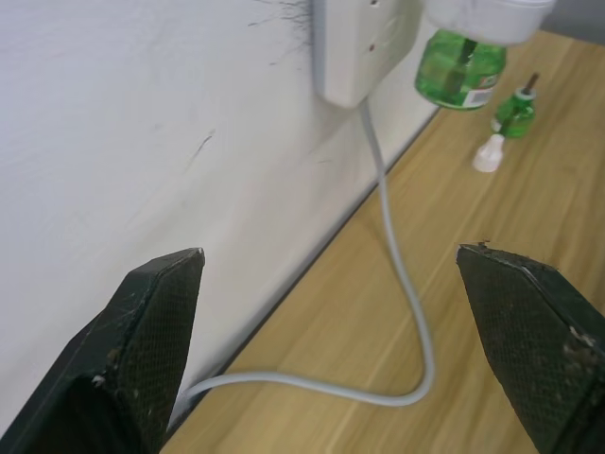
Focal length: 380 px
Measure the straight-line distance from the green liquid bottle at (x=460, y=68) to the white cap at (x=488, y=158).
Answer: 24.1 cm
